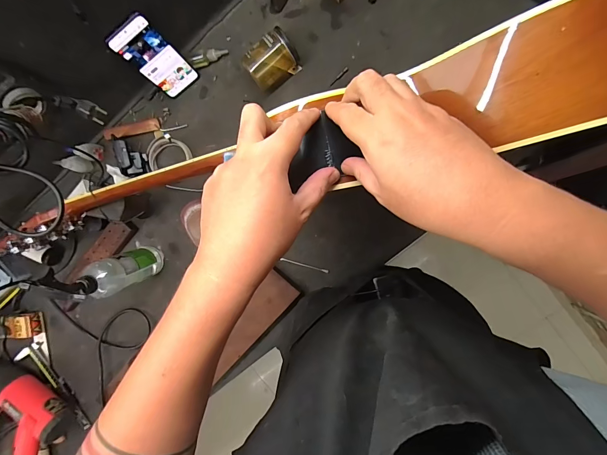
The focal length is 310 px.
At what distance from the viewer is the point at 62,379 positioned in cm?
74.1

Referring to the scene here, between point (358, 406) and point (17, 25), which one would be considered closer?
point (358, 406)

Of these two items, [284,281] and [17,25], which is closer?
[17,25]

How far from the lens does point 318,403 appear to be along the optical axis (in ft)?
0.85

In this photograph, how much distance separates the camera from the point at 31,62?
43.0cm

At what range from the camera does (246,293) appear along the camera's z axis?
10.22 inches

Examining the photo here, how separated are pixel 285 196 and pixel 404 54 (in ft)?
1.58

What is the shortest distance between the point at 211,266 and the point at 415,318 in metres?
0.22

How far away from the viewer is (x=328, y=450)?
20.6 centimetres

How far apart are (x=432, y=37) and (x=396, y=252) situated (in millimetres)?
403

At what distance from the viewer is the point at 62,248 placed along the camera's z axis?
686 mm

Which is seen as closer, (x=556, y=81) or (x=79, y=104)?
(x=556, y=81)

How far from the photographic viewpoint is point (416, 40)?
22.86 inches

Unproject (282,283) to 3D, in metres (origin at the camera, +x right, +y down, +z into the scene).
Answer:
(-0.042, 0.115, 0.642)

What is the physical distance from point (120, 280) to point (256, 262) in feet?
1.38

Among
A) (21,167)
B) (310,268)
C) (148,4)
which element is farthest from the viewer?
(310,268)

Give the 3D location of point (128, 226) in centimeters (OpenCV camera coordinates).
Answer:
(-36.8, -0.2, 65.8)

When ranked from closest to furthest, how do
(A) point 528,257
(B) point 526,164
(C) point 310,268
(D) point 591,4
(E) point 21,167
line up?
(A) point 528,257
(D) point 591,4
(E) point 21,167
(C) point 310,268
(B) point 526,164

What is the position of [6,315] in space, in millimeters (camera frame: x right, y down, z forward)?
(-667, 198, 703)

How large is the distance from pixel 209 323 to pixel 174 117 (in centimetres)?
53.0

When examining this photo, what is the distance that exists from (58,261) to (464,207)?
810 mm

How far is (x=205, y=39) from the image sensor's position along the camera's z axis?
0.62 meters

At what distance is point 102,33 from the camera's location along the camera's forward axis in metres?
0.47
